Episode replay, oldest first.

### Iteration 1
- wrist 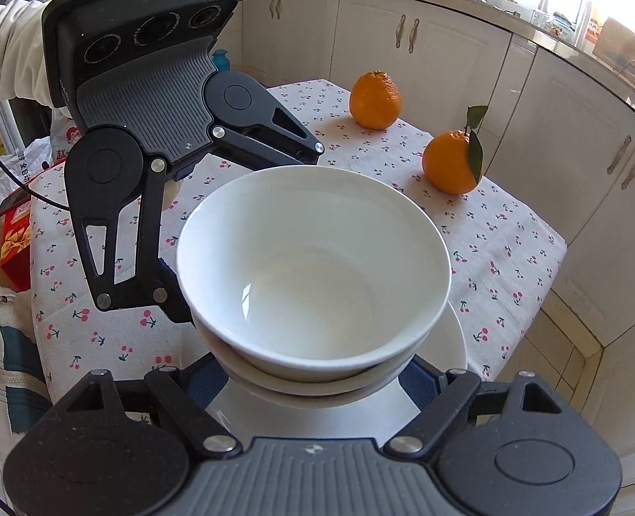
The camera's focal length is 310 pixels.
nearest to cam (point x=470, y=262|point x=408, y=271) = point x=408, y=271
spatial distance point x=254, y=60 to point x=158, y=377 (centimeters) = 206
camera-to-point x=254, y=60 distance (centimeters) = 167
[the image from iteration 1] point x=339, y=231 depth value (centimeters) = 16

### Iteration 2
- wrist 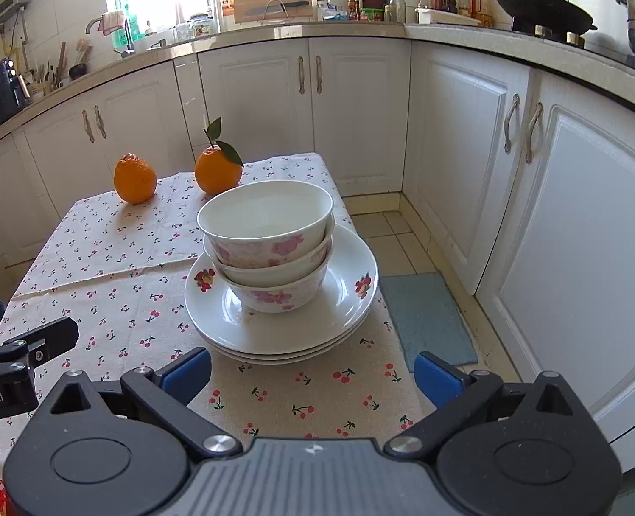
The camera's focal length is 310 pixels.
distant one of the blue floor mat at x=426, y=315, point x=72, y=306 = blue floor mat at x=426, y=315
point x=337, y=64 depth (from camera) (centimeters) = 96
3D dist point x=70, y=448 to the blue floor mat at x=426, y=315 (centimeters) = 101
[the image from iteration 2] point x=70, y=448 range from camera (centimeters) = 4
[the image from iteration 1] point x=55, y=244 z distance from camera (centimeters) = 26
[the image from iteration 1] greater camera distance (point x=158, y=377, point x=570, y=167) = point x=570, y=167
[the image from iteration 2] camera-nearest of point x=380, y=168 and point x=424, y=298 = point x=424, y=298
